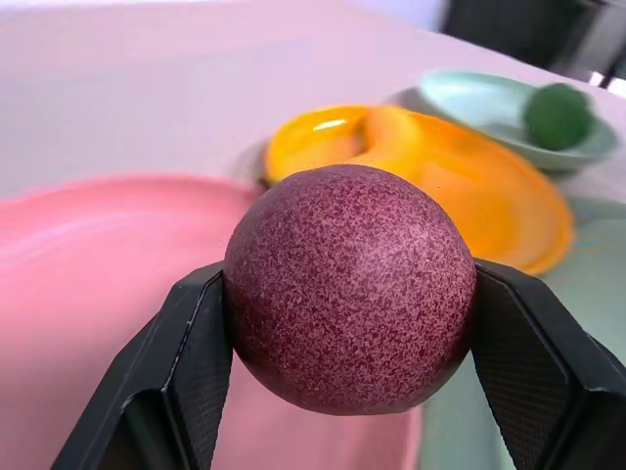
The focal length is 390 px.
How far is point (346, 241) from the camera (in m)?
0.078
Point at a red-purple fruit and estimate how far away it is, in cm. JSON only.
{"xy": [350, 271], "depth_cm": 7.6}
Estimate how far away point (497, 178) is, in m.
0.290
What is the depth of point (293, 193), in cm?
8.7
